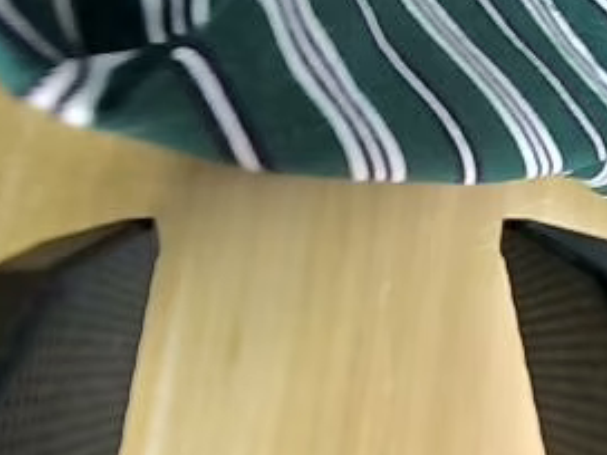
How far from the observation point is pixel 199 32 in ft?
0.388

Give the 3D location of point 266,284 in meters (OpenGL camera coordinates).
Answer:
(-0.007, -0.011, -0.137)

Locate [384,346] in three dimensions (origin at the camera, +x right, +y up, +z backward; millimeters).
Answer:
(19, -27, -160)

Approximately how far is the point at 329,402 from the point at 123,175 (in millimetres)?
68

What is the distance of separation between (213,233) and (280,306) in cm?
2.3

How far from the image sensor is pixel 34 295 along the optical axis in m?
0.069

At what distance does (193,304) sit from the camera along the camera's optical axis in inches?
4.94

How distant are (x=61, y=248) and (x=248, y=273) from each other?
0.057 m

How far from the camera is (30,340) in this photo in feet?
0.214

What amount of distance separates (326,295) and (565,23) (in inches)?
3.89

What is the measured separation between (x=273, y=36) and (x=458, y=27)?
54 mm

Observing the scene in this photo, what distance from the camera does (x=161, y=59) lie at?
0.114 metres

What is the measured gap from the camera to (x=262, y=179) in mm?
135

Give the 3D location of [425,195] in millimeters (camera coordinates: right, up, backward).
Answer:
(29, 8, -166)

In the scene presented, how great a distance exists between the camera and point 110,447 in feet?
0.295

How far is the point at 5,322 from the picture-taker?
6.6 centimetres

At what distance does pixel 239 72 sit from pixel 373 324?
0.067 metres

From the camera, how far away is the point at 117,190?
0.114m
